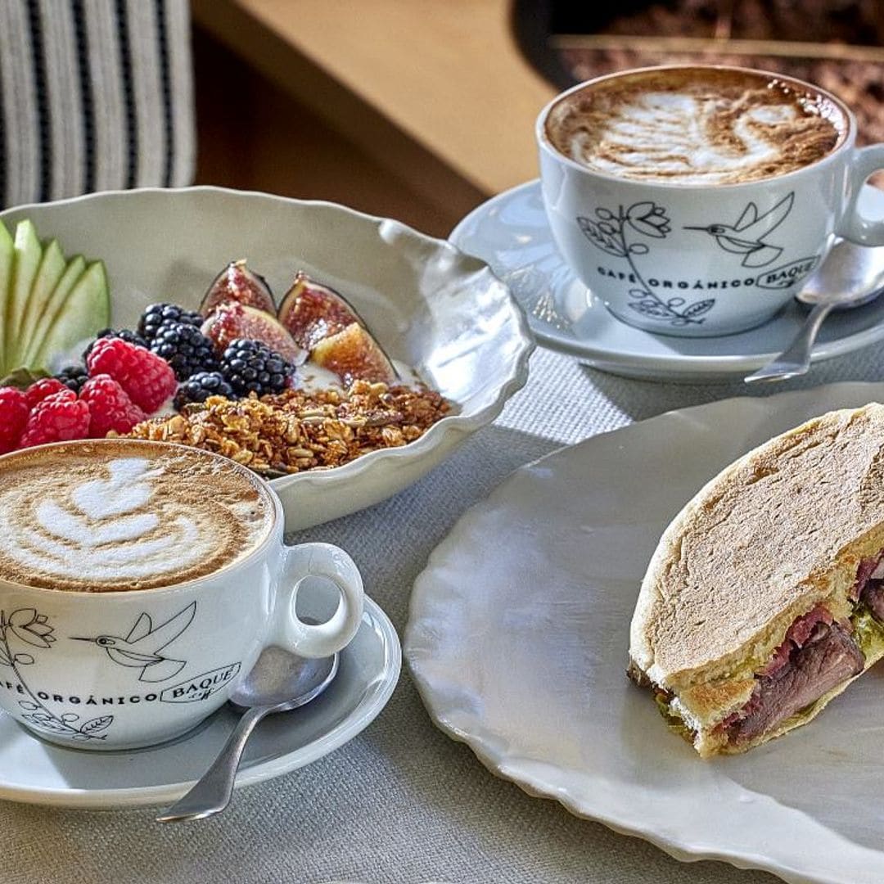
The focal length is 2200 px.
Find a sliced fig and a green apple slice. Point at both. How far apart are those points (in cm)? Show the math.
Sliced fig: pixel (250, 330), depth ~ 71.0 cm
Green apple slice: pixel (20, 287), depth ~ 72.9 cm
Difference in the image plane ~ 7.9 cm
Depth difference = 72.9 - 71.0 = 1.9 cm
Distance = sqrt(difference in the image plane**2 + depth difference**2) = sqrt(7.9**2 + 1.9**2) = 8.1 cm
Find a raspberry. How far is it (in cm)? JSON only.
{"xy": [133, 372], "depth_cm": 68.3}
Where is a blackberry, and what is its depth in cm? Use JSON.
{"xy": [254, 367], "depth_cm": 68.9}
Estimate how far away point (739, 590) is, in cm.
57.4
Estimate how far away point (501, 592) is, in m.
0.592
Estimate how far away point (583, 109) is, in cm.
75.5
